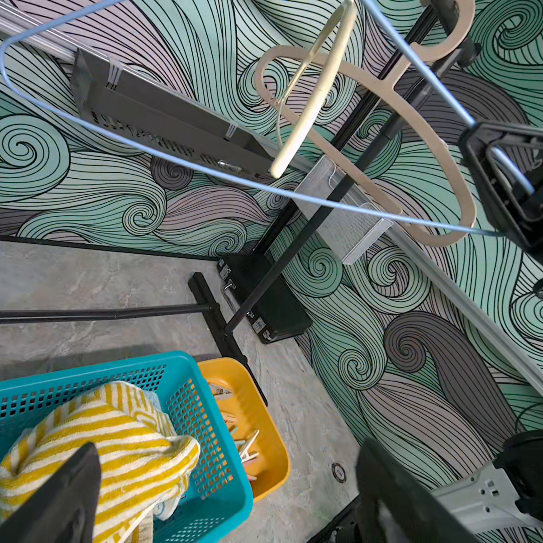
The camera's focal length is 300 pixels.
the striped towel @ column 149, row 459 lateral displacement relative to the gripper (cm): left 9.6
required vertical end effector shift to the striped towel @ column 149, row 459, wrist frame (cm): down 25.8
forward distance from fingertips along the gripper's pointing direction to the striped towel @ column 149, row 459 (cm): 17.1
